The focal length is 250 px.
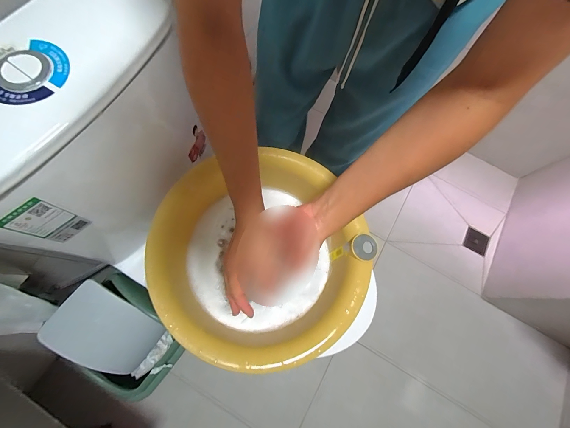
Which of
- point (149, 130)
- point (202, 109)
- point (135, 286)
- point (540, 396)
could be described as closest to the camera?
point (202, 109)

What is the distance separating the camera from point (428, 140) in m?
0.27

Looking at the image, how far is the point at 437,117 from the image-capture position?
0.26m

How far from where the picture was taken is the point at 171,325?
0.37 m

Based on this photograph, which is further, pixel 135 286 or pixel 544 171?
pixel 544 171

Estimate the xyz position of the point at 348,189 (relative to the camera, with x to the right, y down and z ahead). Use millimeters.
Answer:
(81, -31, 318)

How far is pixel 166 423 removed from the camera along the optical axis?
0.79 m

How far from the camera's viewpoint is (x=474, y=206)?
3.804 ft

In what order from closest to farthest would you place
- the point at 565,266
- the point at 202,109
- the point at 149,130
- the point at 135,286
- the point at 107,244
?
1. the point at 202,109
2. the point at 149,130
3. the point at 107,244
4. the point at 135,286
5. the point at 565,266

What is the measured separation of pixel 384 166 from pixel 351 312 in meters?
0.25

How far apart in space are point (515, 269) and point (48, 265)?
143.8 centimetres

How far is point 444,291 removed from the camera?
41.71 inches

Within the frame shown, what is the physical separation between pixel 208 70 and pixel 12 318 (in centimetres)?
61.9

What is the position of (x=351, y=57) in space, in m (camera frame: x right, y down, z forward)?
(0.107, -0.253, 0.407)

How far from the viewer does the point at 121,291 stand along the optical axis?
2.003 ft

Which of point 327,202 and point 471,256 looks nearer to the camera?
point 327,202

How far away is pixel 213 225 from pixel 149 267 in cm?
14.4

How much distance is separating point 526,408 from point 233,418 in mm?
1060

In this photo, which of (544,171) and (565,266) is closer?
(565,266)

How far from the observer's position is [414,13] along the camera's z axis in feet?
1.09

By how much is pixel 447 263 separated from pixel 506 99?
3.380 feet

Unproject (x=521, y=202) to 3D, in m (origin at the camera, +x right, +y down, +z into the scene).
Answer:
(0.995, -0.047, 1.059)

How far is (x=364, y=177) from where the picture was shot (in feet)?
1.02
